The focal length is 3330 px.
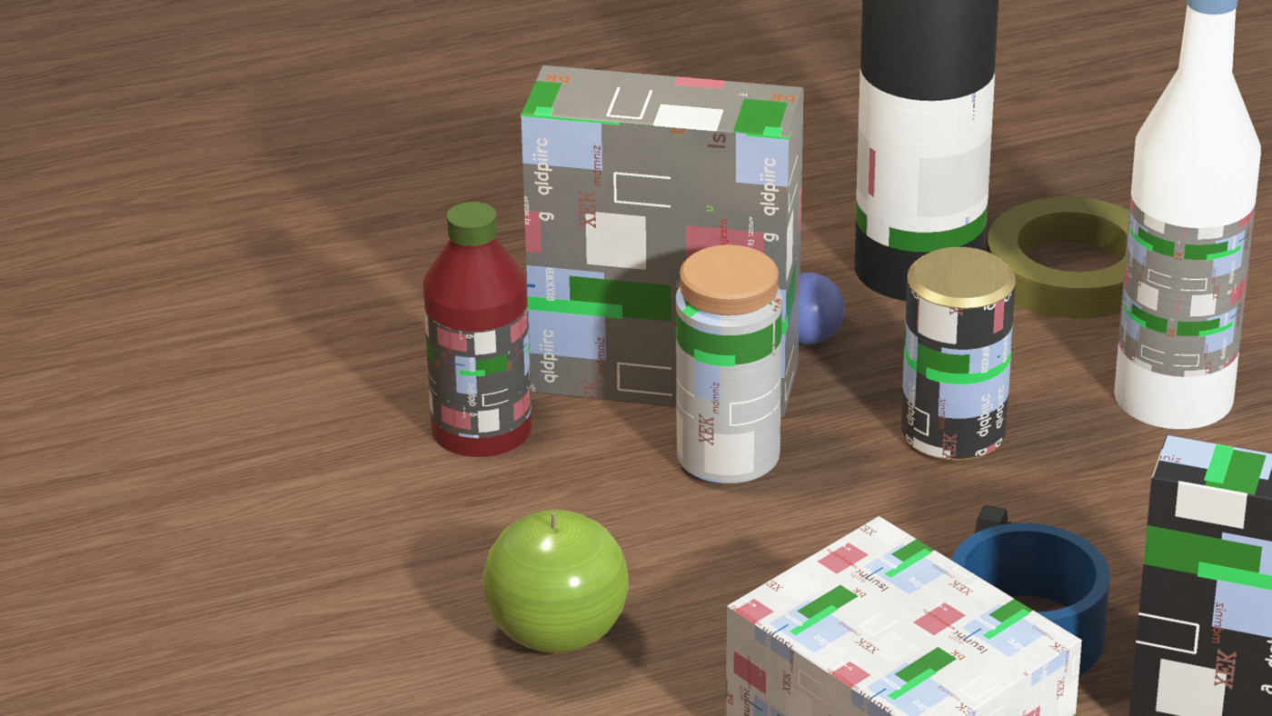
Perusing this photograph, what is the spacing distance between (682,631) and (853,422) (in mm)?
236

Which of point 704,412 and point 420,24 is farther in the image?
point 420,24

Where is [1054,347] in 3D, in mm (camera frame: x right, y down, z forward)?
(275, -7, 2183)

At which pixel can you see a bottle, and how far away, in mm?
(477,339), 2038 mm

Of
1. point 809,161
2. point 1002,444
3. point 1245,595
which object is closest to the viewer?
point 1245,595

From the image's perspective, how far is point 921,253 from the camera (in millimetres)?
2207

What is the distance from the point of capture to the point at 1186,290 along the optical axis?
204.7 cm

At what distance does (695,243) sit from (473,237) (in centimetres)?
14.1

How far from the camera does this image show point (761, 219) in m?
2.039

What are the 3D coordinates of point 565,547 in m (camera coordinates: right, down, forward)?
(-0.040, 0.108, 1.888)

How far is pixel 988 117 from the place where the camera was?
7.146ft

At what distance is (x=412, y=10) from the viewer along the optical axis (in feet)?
8.453

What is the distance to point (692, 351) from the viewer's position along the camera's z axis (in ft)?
6.589

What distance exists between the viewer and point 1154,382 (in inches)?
82.33

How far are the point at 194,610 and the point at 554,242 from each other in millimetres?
325

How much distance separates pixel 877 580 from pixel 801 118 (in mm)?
359

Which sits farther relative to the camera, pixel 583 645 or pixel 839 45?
pixel 839 45

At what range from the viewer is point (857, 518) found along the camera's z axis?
2.032m
